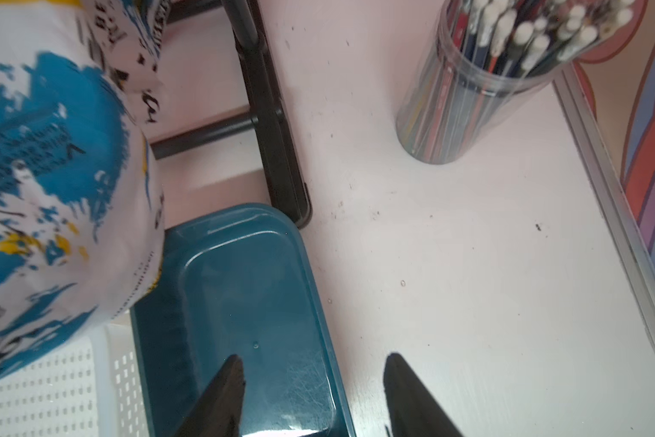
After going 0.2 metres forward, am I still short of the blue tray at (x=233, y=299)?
no

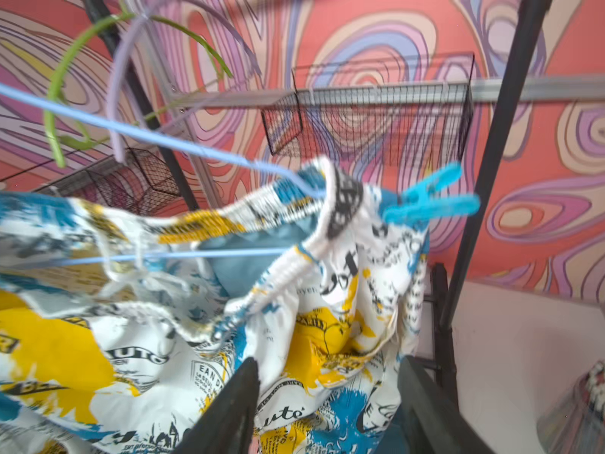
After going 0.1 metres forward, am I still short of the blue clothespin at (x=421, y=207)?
no

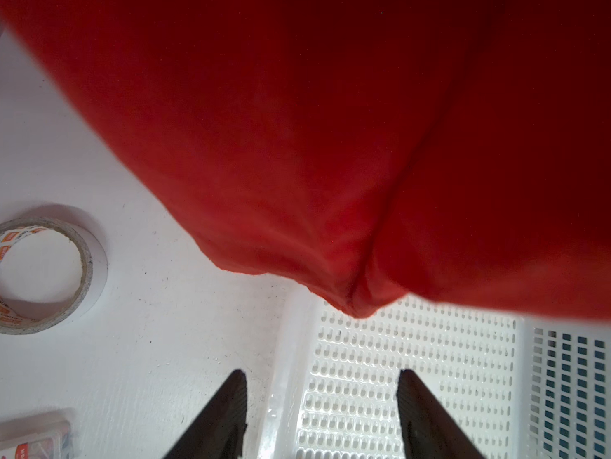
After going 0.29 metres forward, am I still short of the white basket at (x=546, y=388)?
no

